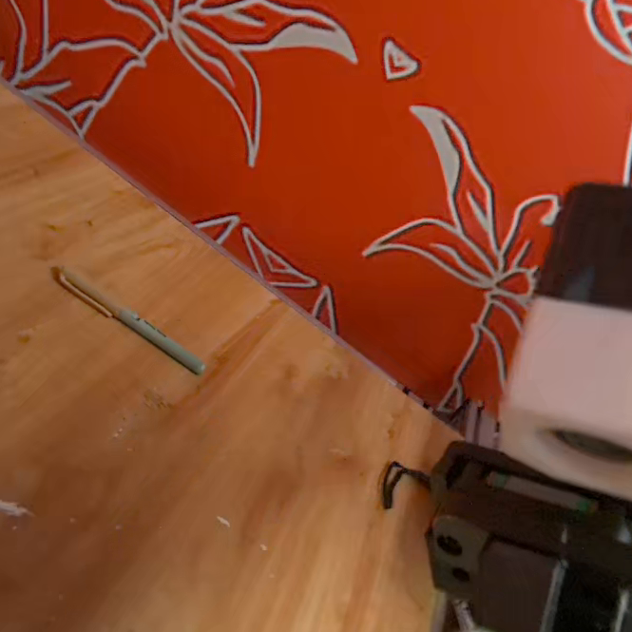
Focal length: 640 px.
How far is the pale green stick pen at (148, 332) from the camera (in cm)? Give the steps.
Actual span ~ 14.4 cm
Opposite edges: (52, 269), (204, 369)
Span in pixels = sqrt((204 - 52)**2 + (369 - 269)**2) = 182 px
Depth = focal length * actual span / span in pixels = 640 * 14.4 / 182 = 50.6 cm
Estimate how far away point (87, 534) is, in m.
0.39
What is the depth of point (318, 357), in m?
0.68
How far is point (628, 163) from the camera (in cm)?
67.1
